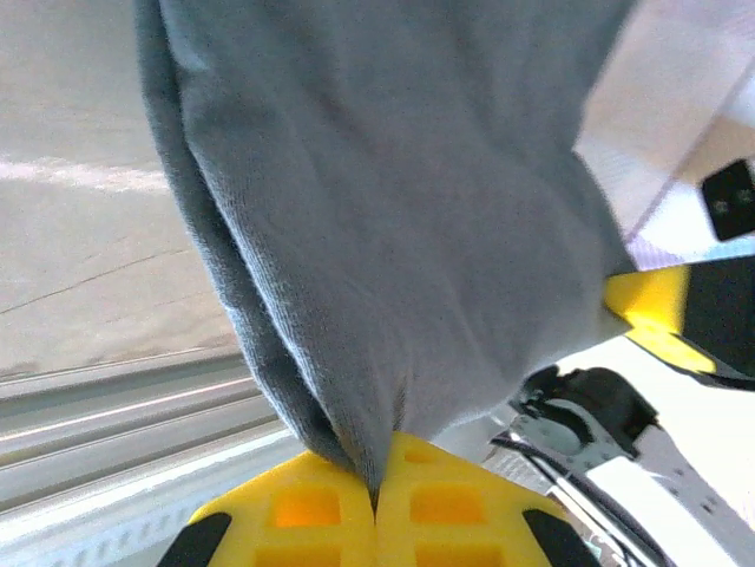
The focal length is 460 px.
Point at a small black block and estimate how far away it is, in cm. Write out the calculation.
Pixel: (731, 201)
Edges: (722, 170), (743, 234)
Size in the image = √((743 − 722)² + (234 − 170)²) = 67 px
Real size ≈ 3.8 cm
Distance from the camera = focal length × real size / size in the image = 460 × 3.8 / 67 = 26.1 cm
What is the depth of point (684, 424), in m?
0.674
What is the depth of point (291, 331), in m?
0.084
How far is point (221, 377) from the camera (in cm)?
23.8
